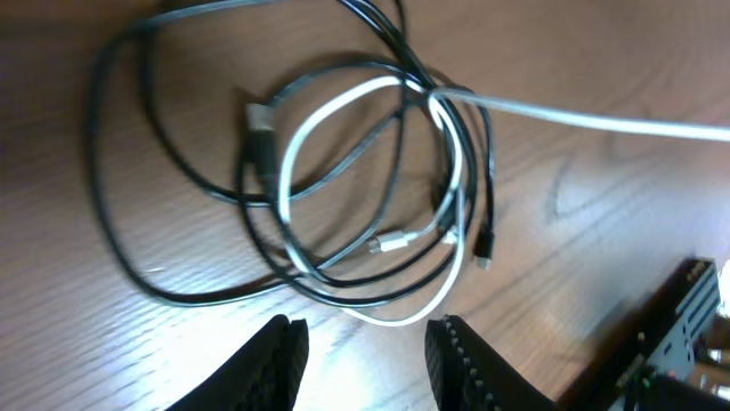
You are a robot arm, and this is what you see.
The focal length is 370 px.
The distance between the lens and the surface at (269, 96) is 18.8 centimetres.
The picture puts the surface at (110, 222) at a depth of 15.9 centimetres.
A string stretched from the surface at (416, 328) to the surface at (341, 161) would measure 12.1 centimetres.
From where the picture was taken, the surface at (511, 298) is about 28.8 centimetres away.
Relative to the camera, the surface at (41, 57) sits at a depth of 14.4 centimetres.
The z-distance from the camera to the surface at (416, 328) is 24.5 centimetres.
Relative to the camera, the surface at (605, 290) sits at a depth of 35.3 centimetres.
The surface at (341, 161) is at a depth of 21.0 centimetres.
